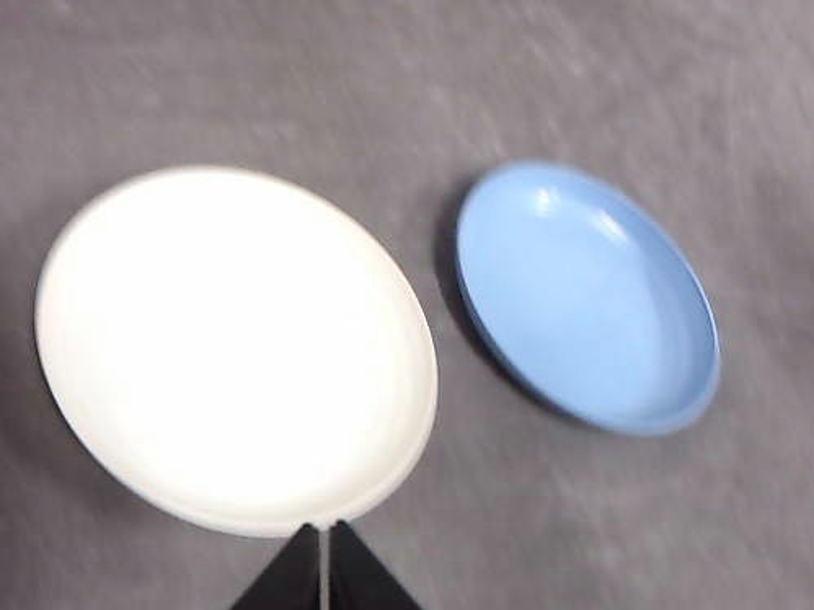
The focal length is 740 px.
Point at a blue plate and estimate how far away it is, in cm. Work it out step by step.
Position in the image: (588, 294)
Edges: (471, 187), (699, 416)
Apparent size = sqrt((699 - 471)^2 + (416 - 187)^2) = 323 px
Physical size ≈ 20.3 cm
Depth = focal length * physical size / apparent size = 740 * 20.3 / 323 = 46.5 cm
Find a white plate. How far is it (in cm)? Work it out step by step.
Position in the image: (234, 346)
Edges: (64, 230), (410, 472)
Apparent size = sqrt((410 - 64)^2 + (472 - 230)^2) = 422 px
Physical size ≈ 20.4 cm
Depth = focal length * physical size / apparent size = 740 * 20.4 / 422 = 35.8 cm
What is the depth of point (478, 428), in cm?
42.6
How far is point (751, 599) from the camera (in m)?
0.45
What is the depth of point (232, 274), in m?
0.41
